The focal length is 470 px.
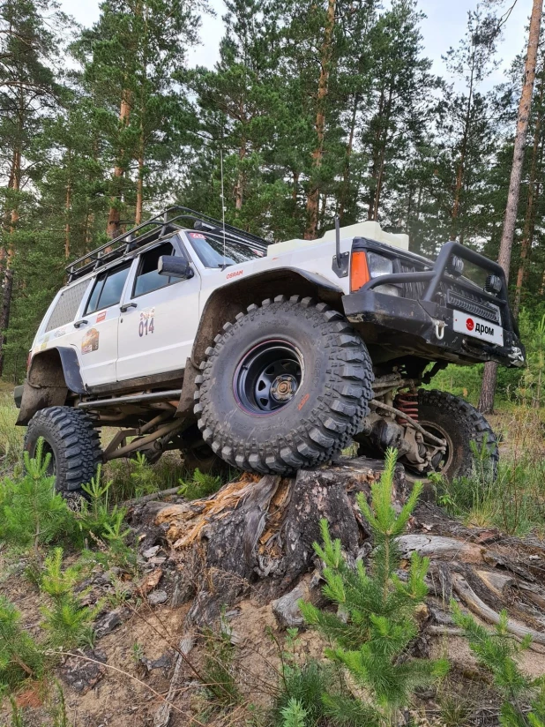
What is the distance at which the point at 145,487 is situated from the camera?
4.46 m

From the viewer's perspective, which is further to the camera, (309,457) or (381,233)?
(381,233)

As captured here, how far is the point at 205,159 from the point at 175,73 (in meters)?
3.08

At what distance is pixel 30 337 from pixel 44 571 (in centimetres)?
1999

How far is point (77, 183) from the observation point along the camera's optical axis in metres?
13.7

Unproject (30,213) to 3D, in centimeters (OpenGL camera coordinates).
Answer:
(-1054, 654, -2038)

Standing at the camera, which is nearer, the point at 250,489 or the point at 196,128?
the point at 250,489

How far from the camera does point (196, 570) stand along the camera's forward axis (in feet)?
8.46

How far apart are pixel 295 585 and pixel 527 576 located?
1.09 metres

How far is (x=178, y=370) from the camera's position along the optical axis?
3656 millimetres

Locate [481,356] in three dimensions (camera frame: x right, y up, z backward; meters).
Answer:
(1.42, 0.04, -3.18)

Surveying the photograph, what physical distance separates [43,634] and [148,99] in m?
12.7

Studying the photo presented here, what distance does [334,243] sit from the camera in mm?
2846

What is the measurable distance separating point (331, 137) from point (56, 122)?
30.1 ft

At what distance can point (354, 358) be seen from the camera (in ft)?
8.47

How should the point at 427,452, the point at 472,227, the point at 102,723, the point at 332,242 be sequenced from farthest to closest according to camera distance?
the point at 472,227, the point at 427,452, the point at 332,242, the point at 102,723

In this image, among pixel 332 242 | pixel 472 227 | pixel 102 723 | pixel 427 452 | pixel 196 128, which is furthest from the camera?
pixel 472 227

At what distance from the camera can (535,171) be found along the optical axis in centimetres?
1736

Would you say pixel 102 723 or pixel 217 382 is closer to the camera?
pixel 102 723

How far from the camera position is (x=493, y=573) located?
2.17 m

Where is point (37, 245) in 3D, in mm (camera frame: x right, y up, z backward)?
(-9491, 4754, -18906)

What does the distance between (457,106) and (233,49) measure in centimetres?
956

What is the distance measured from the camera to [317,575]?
214cm
